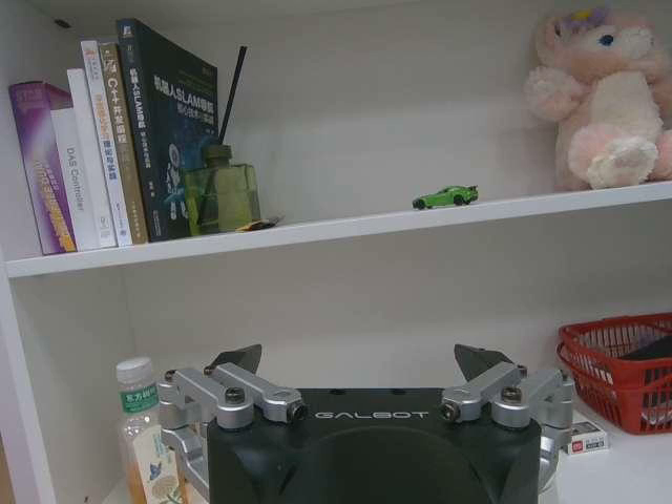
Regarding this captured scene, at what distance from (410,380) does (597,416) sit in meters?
0.287

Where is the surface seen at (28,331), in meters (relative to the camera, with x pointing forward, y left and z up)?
(0.467, 0.353, -0.084)

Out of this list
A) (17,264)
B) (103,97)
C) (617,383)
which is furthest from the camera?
(617,383)

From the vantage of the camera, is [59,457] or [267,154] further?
[267,154]

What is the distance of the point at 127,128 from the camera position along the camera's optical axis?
18.97 inches

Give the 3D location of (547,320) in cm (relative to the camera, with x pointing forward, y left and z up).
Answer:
(71.4, -36.4, -11.0)

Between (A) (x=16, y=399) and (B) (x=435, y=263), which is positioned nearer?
(A) (x=16, y=399)

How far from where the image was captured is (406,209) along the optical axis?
2.251ft

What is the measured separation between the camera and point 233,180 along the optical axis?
21.56 inches

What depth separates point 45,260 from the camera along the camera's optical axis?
446 millimetres

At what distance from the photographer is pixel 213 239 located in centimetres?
44.8

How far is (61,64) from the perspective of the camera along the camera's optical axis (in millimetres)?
589

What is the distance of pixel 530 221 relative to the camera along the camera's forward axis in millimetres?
693

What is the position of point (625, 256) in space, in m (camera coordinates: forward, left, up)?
(0.705, -0.495, 0.001)

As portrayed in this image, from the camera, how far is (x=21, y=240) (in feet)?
1.552

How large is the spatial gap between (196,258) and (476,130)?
20.01 inches

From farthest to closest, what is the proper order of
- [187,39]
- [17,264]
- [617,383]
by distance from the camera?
[187,39]
[617,383]
[17,264]

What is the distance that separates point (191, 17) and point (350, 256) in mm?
439

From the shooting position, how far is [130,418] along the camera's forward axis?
492 mm

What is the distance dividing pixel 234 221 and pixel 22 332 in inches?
10.64

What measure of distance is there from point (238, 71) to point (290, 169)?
6.65 inches

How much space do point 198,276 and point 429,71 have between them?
0.506 m

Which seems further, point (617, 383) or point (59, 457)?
point (617, 383)
